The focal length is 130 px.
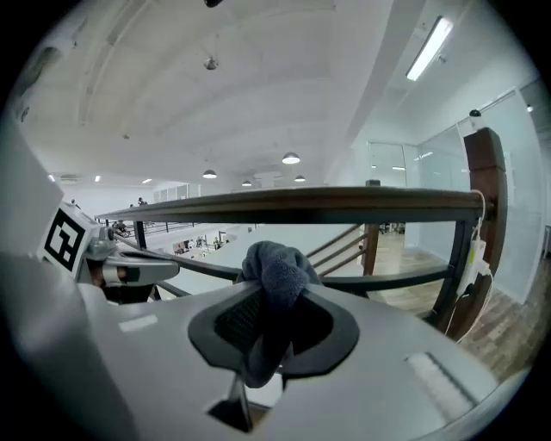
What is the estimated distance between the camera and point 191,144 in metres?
3.914

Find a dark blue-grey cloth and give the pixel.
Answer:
[276,270]

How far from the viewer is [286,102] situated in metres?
2.595

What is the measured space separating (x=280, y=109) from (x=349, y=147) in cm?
208.9

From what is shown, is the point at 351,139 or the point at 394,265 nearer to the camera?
the point at 394,265

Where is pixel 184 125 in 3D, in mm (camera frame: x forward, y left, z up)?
(2890, 2775, 2783)

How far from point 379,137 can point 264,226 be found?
9.628 feet

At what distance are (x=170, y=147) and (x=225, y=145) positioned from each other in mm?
2112

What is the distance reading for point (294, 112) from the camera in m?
2.929

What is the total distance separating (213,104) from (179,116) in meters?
1.095

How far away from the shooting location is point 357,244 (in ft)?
4.975

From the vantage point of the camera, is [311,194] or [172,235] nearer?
[311,194]

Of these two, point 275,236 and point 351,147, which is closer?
point 275,236

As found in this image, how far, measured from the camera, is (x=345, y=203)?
250 millimetres

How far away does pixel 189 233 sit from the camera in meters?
4.789

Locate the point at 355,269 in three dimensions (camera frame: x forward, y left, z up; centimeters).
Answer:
(152.2, -101.7, -66.4)

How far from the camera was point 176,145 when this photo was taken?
12.365ft

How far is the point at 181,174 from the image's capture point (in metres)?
4.490
